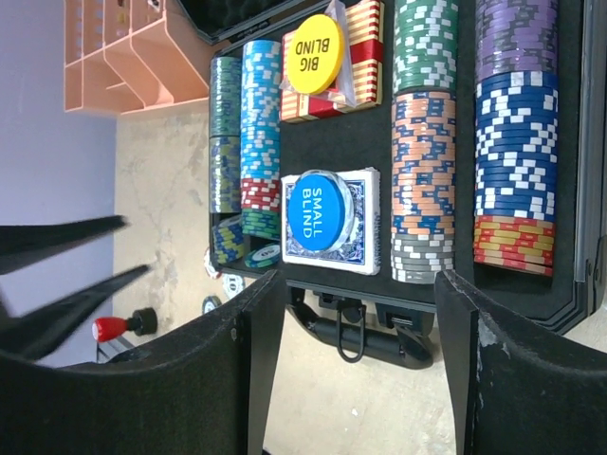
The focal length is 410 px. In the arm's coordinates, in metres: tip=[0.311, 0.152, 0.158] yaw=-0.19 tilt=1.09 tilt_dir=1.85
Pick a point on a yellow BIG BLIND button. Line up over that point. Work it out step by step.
Yellow BIG BLIND button: at (316, 51)
Going straight down, the gripper lands at: (478, 264)
Offset right in the picture ≈ -0.093 m
Offset up in the picture ≈ 0.134 m
Picture right, in the arm's axes = (cos(yaw), sin(yaw)) = (cos(-0.19), sin(-0.19)) = (0.982, -0.189)
Picture up, in the arm's axes = (-sin(yaw), cos(yaw)) = (0.189, 0.982)
Move = offset right × picture right + offset up × picture up = -0.093 × (0.982, -0.189) + 0.134 × (0.189, 0.982) = (-0.066, 0.149) m
Target = tip + move = (0.311, 0.152) + (-0.066, 0.149) = (0.245, 0.301) m
Distance to move = √((-0.066)² + 0.149²) = 0.163 m
Already lined up (within 0.02 m)? 0.163 ≥ 0.02, so no
